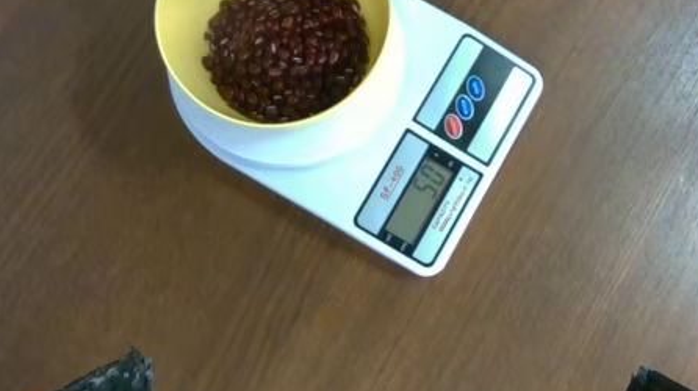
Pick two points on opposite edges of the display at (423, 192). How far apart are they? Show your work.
Actual span ≈ 5.1 cm
Endpoints: (399, 236), (440, 164)
Span in the image = √((440 − 399)² + (236 − 164)²) = 83 px
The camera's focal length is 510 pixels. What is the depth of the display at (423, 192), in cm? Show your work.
Depth = focal length × actual span ÷ span in the image = 510 × 5.1 ÷ 83 = 31.3 cm
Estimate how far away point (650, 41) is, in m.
0.349
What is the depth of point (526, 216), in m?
0.331
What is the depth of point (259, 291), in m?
0.321
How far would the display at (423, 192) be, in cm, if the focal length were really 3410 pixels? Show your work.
Depth = focal length × actual span ÷ span in the image = 3410 × 5.1 ÷ 83 = 209.5 cm
